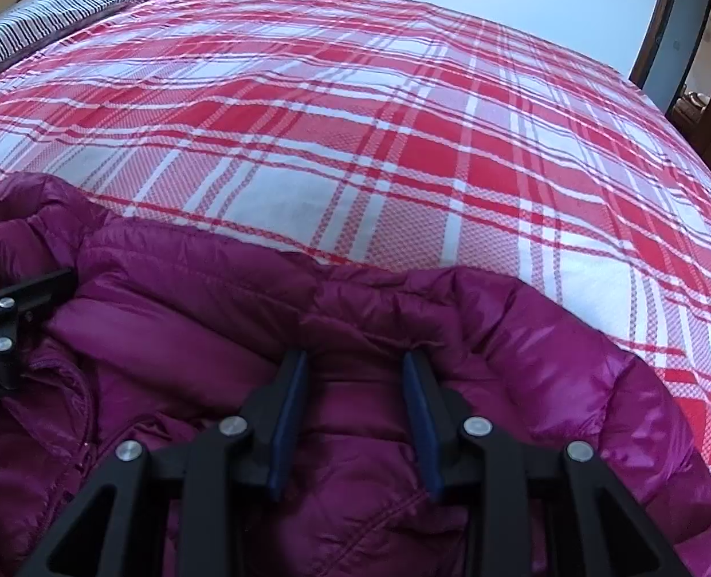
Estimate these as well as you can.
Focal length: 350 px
Query: How far into the scene is the surface at (434, 38), counting from the camera (centimeters)? No need to be exact.
Result: 39 cm
Query: i need the depth for the surface at (83, 387)
Use centimeters. No need to be exact.
Result: 9 cm
Query: Where along the depth axis is the surface at (264, 145), counting from the camera (centimeters)? No need to be exact.
Result: 18 cm
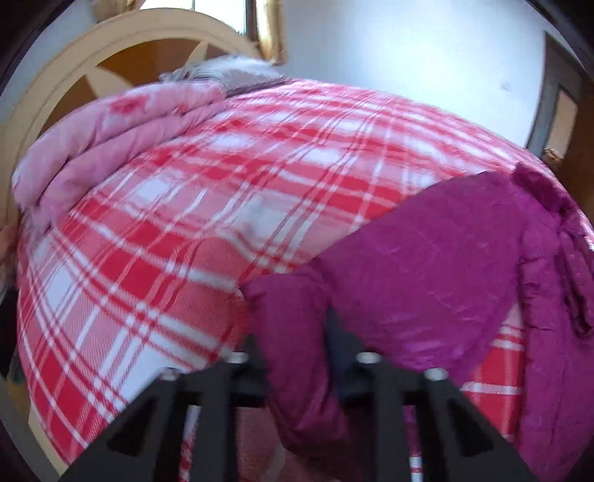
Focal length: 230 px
Query: How far into the scene is the surface at (296, 372), counting from the camera (centimeters)? No need to be exact.
Result: 9 cm
Query: i need the depth for the surface at (176, 140)
Use centimeters. No need to be exact.
Result: 36 cm
Query: Where along the depth axis is the surface at (426, 132), counting from the camera (centimeters)? No need to be exact.
Result: 42 cm
